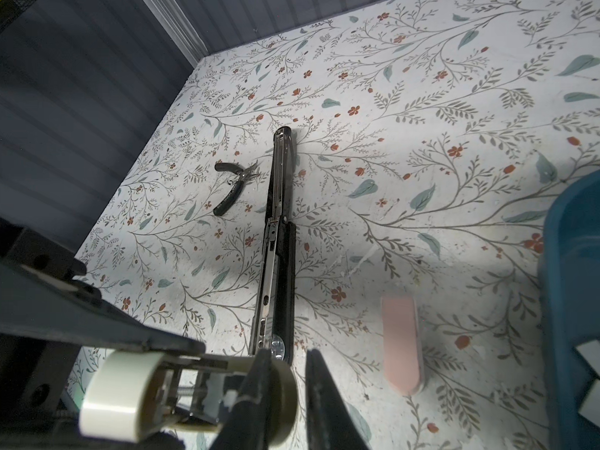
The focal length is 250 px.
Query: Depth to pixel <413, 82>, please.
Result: 32.8 centimetres.
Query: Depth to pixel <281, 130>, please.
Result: 35.1 centimetres.
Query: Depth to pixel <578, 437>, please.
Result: 11.6 centimetres.
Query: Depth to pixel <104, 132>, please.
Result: 55.0 centimetres.
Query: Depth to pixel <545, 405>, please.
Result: 17.0 centimetres.
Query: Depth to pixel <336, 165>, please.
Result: 32.2 centimetres.
